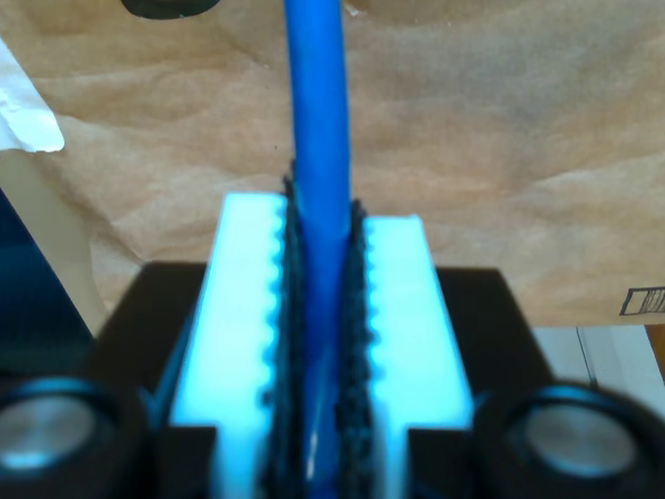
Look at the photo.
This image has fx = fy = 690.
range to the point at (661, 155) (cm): 41.0
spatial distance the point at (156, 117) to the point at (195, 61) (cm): 4.6
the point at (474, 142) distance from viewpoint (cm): 40.6
